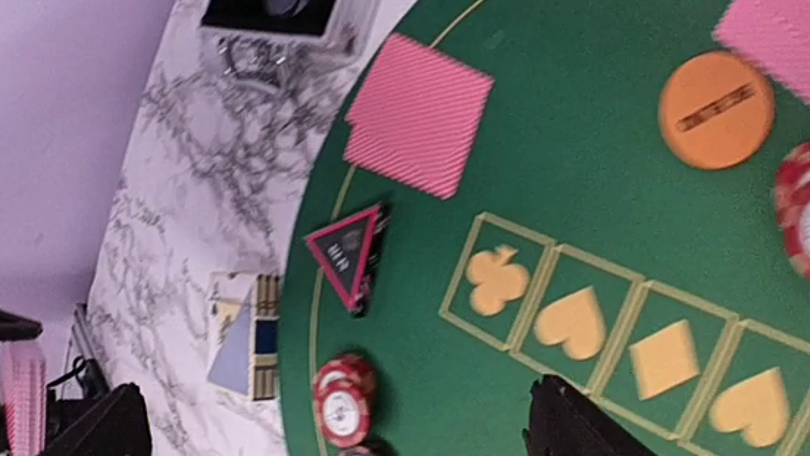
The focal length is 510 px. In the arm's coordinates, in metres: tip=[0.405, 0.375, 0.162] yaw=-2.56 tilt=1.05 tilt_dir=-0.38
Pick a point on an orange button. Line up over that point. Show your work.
Orange button: pixel (716, 106)
Going straight down, the gripper lands at: (579, 354)
Offset right in the picture ≈ 0.078 m
Offset up in the picture ≈ 0.091 m
Picture right, in the arm's axes = (cos(yaw), sin(yaw)) = (cos(-2.56), sin(-2.56)) = (-0.836, -0.549)
Picture up, in the arm's axes = (-sin(yaw), cos(yaw)) = (0.549, -0.836)
Move = offset right * picture right + offset up * picture up = 0.078 * (-0.836, -0.549) + 0.091 * (0.549, -0.836) = (-0.015, -0.119) m
New position = tip + move = (0.405, 0.375) + (-0.015, -0.119) = (0.390, 0.256) m
Distance to move = sqrt((-0.015)^2 + (-0.119)^2) = 0.120 m
Already lined up (within 0.02 m)? 0.120 >= 0.02, so no
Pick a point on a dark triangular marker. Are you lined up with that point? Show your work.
Dark triangular marker: pixel (346, 246)
Going straight down, the gripper lands at: (579, 354)
Offset right in the picture ≈ -0.131 m
Offset up in the picture ≈ 0.066 m
Picture right, in the arm's axes = (cos(yaw), sin(yaw)) = (cos(-2.56), sin(-2.56)) = (-0.836, -0.549)
Picture up, in the arm's axes = (-sin(yaw), cos(yaw)) = (0.549, -0.836)
Move = offset right * picture right + offset up * picture up = -0.131 * (-0.836, -0.549) + 0.066 * (0.549, -0.836) = (0.146, 0.017) m
New position = tip + move = (0.405, 0.375) + (0.146, 0.017) = (0.551, 0.392) m
Distance to move = sqrt(0.146^2 + 0.017^2) = 0.147 m
Lined up (within 0.02 m)? 0.147 >= 0.02, so no
